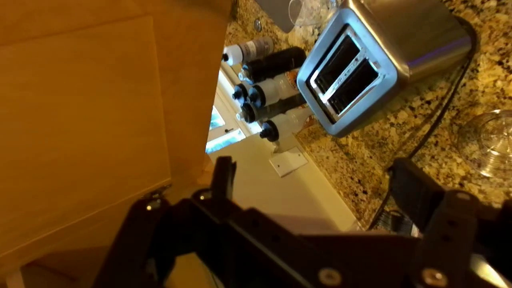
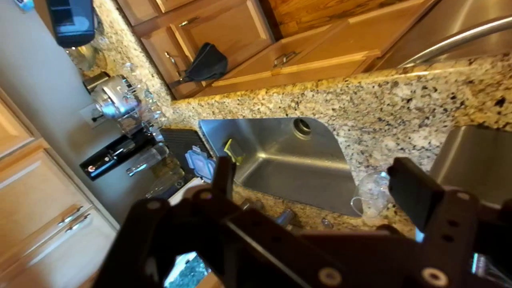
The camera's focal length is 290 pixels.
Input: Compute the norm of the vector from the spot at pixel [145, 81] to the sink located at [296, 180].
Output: 34.2 inches.
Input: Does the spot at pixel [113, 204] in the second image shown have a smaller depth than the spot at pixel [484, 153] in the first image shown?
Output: No.
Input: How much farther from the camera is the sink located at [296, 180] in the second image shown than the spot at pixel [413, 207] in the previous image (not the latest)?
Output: 44.2 inches.
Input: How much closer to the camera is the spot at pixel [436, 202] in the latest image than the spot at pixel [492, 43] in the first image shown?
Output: 15.2 inches.
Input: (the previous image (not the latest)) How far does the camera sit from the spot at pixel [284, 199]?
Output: 34.0 inches.
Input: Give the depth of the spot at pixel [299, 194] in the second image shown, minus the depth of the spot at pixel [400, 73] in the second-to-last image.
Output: 28.0 inches.
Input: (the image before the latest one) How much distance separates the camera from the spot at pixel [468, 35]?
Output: 20.4 inches.
